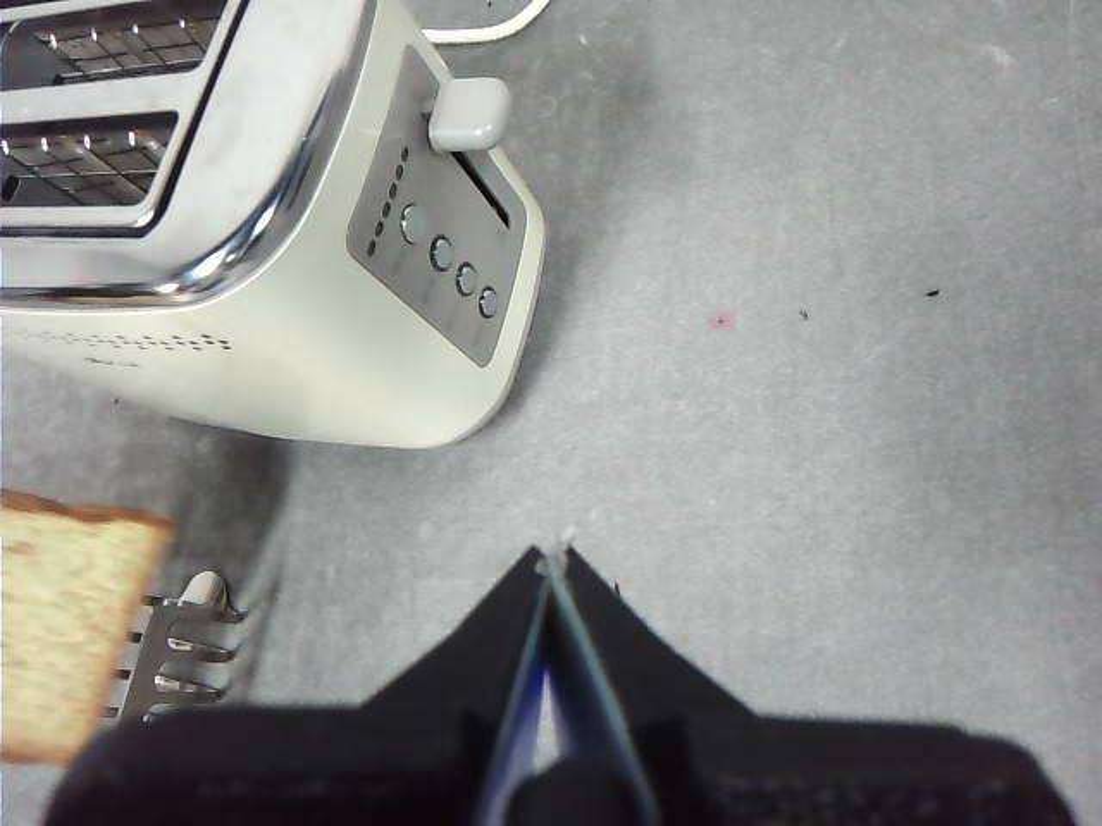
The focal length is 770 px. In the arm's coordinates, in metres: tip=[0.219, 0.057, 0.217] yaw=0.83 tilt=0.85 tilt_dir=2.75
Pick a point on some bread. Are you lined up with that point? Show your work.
Bread: at (78, 568)
Going straight down, the gripper lands at: (744, 672)
Error right in the picture ≈ -0.206 m
Error up in the picture ≈ 0.026 m
Picture right, in the arm's axes = (cos(yaw), sin(yaw)) = (cos(0.83), sin(0.83)) = (0.675, 0.738)
Picture up, in the arm's axes = (-sin(yaw), cos(yaw)) = (-0.738, 0.675)
Move = error right × picture right + error up × picture up = -0.206 × (0.675, 0.738) + 0.026 × (-0.738, 0.675) = (-0.158, -0.134) m
New position = tip + move = (0.219, 0.057) + (-0.158, -0.134) = (0.061, -0.077) m
Length of the move = √((-0.158)² + (-0.134)²) = 0.207 m
Lined up (within 0.02 m)? 0.207 ≥ 0.02, so no
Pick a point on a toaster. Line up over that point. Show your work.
Toaster: at (272, 228)
Going straight down, the gripper lands at: (744, 672)
Error right in the picture ≈ -0.101 m
Error up in the picture ≈ 0.110 m
Picture right, in the arm's axes = (cos(yaw), sin(yaw)) = (cos(0.83), sin(0.83)) = (0.675, 0.738)
Picture up, in the arm's axes = (-sin(yaw), cos(yaw)) = (-0.738, 0.675)
Move = error right × picture right + error up × picture up = -0.101 × (0.675, 0.738) + 0.110 × (-0.738, 0.675) = (-0.149, 0.000) m
New position = tip + move = (0.219, 0.057) + (-0.149, 0.000) = (0.070, 0.057) m
Length of the move = √((-0.149)² + 0.000²) = 0.149 m
Already lined up (within 0.02 m)? 0.149 ≥ 0.02, so no
